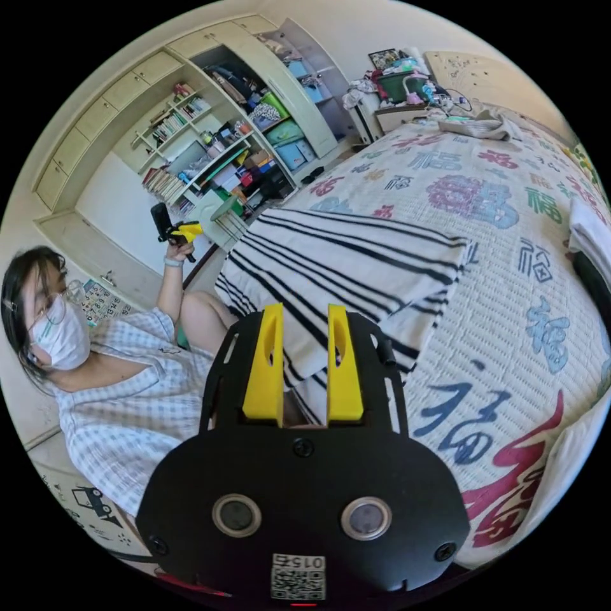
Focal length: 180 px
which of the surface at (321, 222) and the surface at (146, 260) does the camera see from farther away surface at (146, 260)
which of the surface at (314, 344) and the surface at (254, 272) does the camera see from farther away surface at (254, 272)
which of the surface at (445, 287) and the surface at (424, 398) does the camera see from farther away surface at (445, 287)
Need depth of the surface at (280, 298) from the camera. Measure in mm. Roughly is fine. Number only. 297
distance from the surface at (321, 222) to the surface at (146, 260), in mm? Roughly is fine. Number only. 2615
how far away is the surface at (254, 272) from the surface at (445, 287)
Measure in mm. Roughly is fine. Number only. 345
